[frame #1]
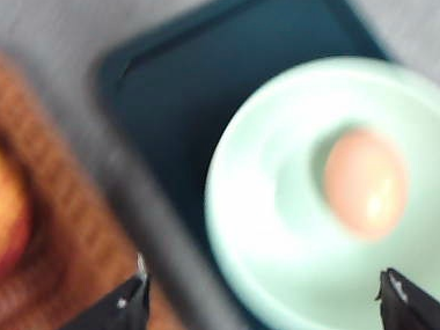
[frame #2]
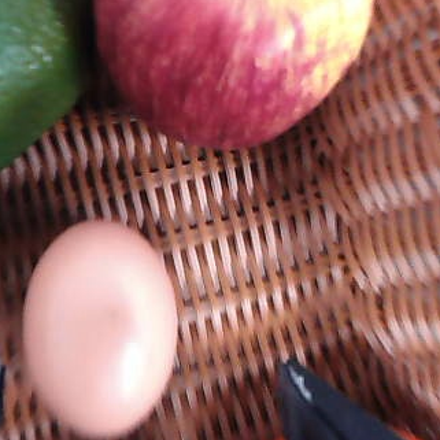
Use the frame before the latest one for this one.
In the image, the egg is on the right.
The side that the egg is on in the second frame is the left.
